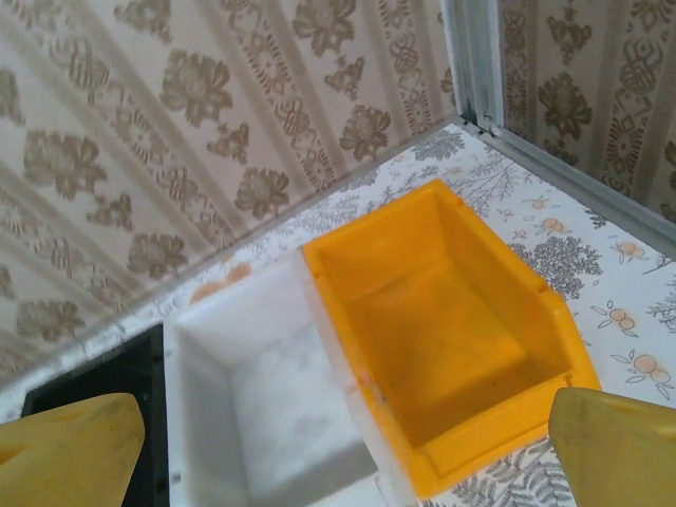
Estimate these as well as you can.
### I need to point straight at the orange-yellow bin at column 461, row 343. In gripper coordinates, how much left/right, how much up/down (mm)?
90 to the right, 121 down

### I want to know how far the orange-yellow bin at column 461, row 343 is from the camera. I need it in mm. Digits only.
309

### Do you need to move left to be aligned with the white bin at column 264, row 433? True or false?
true

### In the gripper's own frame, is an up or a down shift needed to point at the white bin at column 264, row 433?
down

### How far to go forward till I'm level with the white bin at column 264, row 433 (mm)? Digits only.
159

